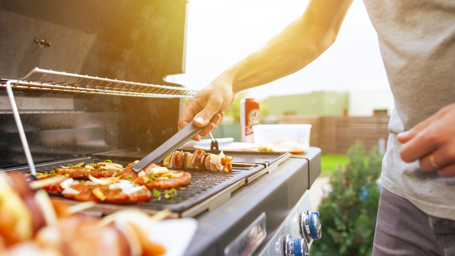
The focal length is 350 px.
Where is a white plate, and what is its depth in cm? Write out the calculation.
Position in the image: (226, 146)
Edges: (193, 146), (254, 146)
Size in the image = 254 − 193 = 61 px
Real size ≈ 20.2 cm
Distance from the camera = focal length × real size / size in the image = 350 × 20.2 / 61 = 115.9 cm
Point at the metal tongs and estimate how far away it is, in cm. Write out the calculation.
Position in the image: (168, 146)
Edges: (134, 170), (203, 127)
Size in the image = √((203 − 134)² + (170 − 127)²) = 81 px
Real size ≈ 16.1 cm
Distance from the camera = focal length × real size / size in the image = 350 × 16.1 / 81 = 69.6 cm
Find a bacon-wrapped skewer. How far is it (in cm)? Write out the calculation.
Position in the image: (199, 161)
Edges: (164, 159), (229, 162)
Size in the image = √((229 − 164)² + (162 − 159)²) = 65 px
Real size ≈ 15.5 cm
Distance from the camera = focal length × real size / size in the image = 350 × 15.5 / 65 = 83.5 cm
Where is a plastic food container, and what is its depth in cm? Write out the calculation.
Position in the image: (282, 137)
Edges: (254, 137), (309, 137)
Size in the image = 309 − 254 = 55 px
Real size ≈ 17.6 cm
Distance from the camera = focal length × real size / size in the image = 350 × 17.6 / 55 = 112.0 cm
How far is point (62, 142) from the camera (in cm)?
92.1
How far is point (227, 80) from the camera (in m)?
0.867
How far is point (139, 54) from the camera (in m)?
1.024
